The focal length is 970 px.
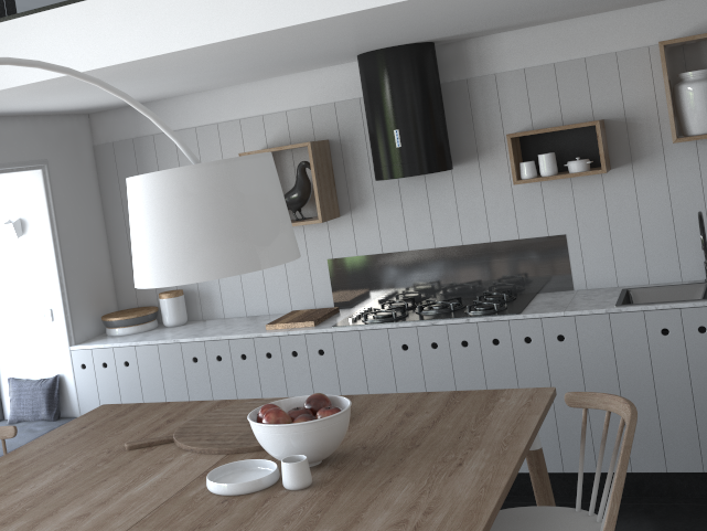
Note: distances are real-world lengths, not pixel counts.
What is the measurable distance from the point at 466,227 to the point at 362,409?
7.00ft

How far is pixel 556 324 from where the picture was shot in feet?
15.7

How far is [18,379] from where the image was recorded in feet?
19.3

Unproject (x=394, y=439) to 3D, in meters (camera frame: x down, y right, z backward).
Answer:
(0.54, 0.12, -3.11)

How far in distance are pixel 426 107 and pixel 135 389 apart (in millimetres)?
2318

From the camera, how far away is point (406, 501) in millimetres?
2578

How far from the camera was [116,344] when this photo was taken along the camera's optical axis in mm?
5634

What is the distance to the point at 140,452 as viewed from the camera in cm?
333

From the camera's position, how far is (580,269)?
5284mm

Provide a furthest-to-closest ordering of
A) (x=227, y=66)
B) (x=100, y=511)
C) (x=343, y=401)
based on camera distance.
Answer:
1. (x=227, y=66)
2. (x=343, y=401)
3. (x=100, y=511)

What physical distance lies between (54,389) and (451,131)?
2.78m

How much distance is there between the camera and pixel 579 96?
5.14m

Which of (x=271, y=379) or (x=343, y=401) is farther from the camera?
(x=271, y=379)

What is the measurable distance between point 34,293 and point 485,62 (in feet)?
9.73

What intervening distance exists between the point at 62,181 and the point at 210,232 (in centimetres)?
373

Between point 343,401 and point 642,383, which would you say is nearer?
point 343,401

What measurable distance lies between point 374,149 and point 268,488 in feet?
8.85

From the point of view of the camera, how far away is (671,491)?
15.6 feet

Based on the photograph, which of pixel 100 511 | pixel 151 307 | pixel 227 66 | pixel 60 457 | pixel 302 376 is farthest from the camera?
pixel 151 307

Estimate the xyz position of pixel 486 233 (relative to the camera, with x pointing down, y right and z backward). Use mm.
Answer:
(-178, 717, -5411)

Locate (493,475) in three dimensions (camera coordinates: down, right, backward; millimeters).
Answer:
(550, 366, -2695)

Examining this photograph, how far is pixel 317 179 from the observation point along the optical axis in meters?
5.38

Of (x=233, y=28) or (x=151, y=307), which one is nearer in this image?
(x=233, y=28)
